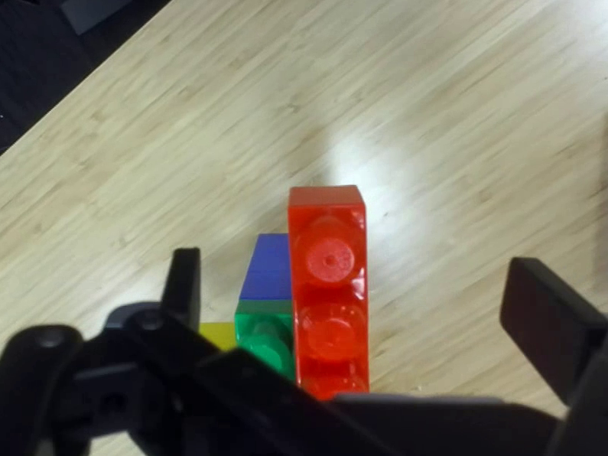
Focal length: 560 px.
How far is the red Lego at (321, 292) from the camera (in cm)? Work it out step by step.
Real size: about 3.0 cm
Edges: (292, 293), (366, 291)
Size in pixels = sqrt((366 - 292)^2 + (293 - 291)^2) = 74 px
Depth = focal length * real size / size in pixels = 560 * 3.0 / 74 = 22.7 cm
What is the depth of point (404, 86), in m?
0.364
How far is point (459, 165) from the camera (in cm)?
37.5
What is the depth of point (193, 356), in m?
0.102
